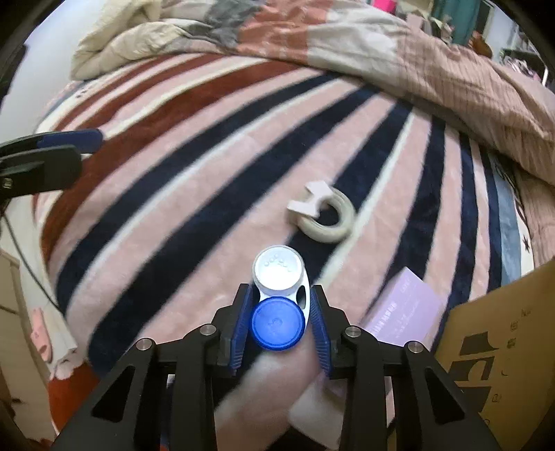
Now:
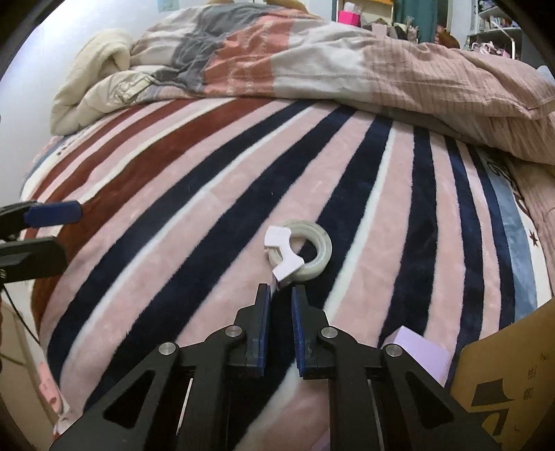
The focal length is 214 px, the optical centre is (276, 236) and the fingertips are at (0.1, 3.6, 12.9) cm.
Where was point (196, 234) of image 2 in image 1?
[232, 168]
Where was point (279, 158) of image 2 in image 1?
[310, 116]
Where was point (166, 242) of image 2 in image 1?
[202, 172]
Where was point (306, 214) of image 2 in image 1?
[332, 166]
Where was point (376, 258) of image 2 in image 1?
[387, 212]
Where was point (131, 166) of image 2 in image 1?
[164, 106]
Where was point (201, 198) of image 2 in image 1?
[238, 139]
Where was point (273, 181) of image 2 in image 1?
[305, 134]
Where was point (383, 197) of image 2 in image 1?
[397, 165]
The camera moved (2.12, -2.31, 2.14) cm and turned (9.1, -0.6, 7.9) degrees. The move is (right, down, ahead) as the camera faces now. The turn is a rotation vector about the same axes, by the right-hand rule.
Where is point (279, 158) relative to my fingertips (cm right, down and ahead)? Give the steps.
Same point in image 1: (310, 116)
Lens distortion: too large to triangulate
Estimated depth ≈ 20.8 cm
Right of the camera ≈ 0.2 cm
Down from the camera ≈ -7.9 cm
Offset = (right, down, depth) - fingertips = (0.2, -7.9, 20.8) - (0.1, 3.6, 12.9) = (0.1, -11.5, 7.9) cm
Between the fingers? no
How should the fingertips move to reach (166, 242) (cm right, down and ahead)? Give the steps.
Same point in image 1: (202, 172)
Lens distortion: too large to triangulate
Estimated depth ≈ 15.0 cm
Right of the camera ≈ -8.5 cm
Down from the camera ≈ 0.4 cm
Offset = (right, down, depth) - fingertips = (-8.5, 0.4, 15.0) - (0.1, 3.6, 12.9) = (-8.6, -3.2, 2.1) cm
Between the fingers? no
